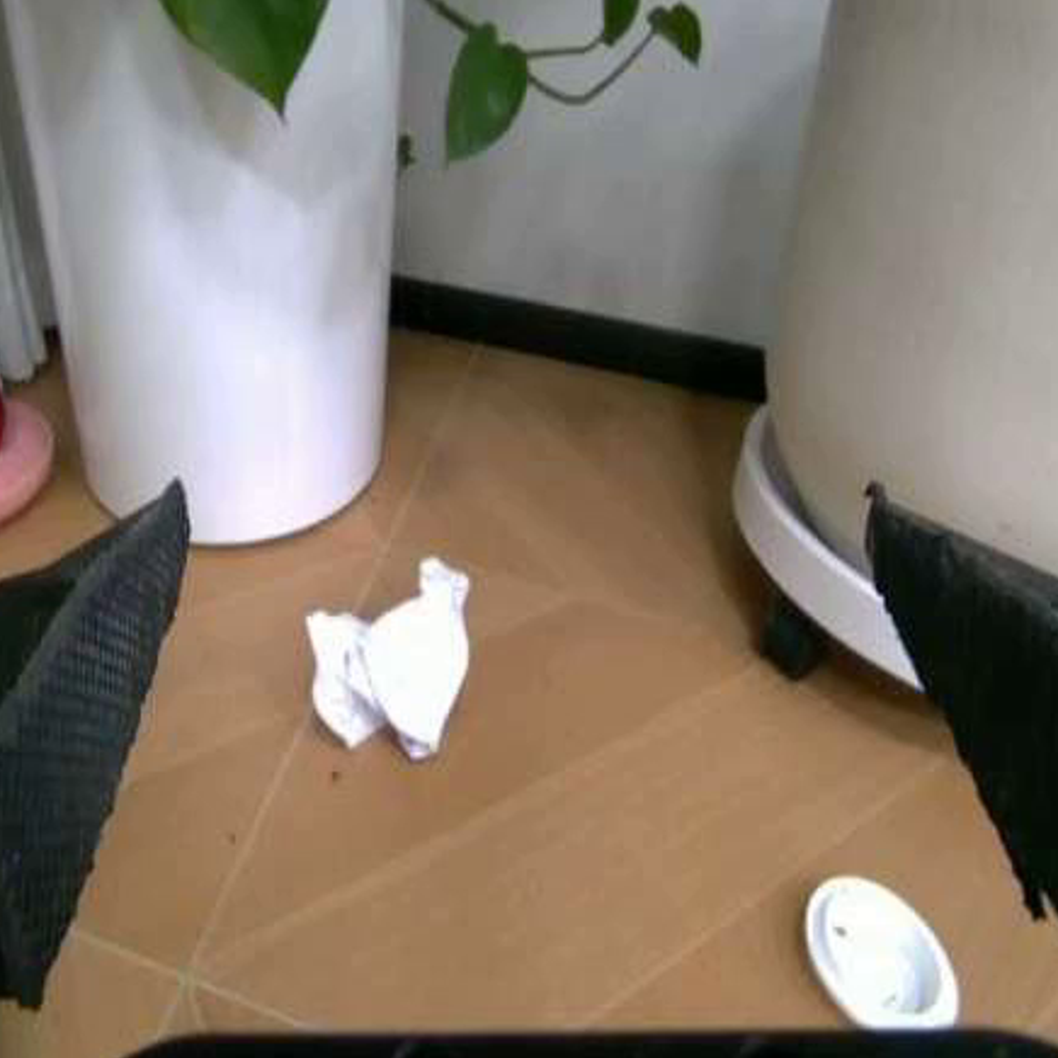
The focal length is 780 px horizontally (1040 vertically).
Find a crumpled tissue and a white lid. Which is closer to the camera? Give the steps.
Crumpled tissue: pixel (394, 675), depth ~ 61.7 cm
White lid: pixel (877, 952), depth ~ 52.6 cm
Depths: 52.6 < 61.7
Closer to the camera: white lid
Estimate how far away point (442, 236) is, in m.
1.15
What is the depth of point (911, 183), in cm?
55.8
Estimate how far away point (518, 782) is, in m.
0.62
